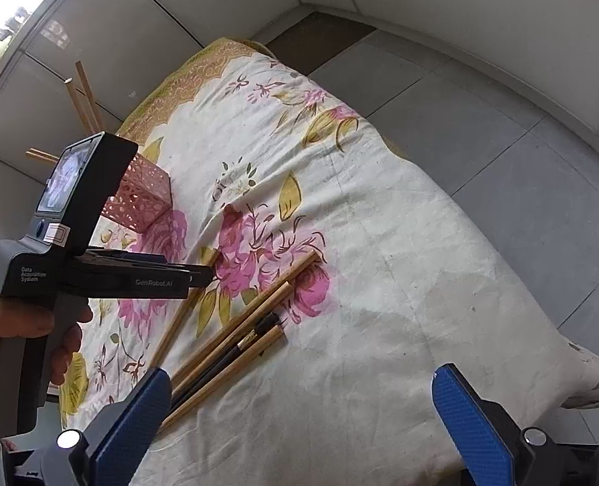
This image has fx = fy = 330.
Of the surface at (181, 284) and the surface at (526, 379), which sits deeper in the scene?

surface at (181, 284)

The surface at (529, 259) vs the surface at (410, 282): how much deeper into the scene is the first (cm)? Leave out the unit.

22.9

From the camera, how far is the surface at (319, 219) (cm)? Leave out the unit.

26.9

Between the surface at (207, 397) and the surface at (529, 259), how far is it (cm)? Leave out the unit.

50.5

Estimate how far from the lens the surface at (502, 94) is. In cm, please. Leave out the unit.

57.5

Is the surface at (207, 397) less than 10cm away from where the picture was taken? (Y/N)

N

how far the surface at (181, 284) from the surface at (410, 282)
In cm, please. Leave out the unit.

15.5

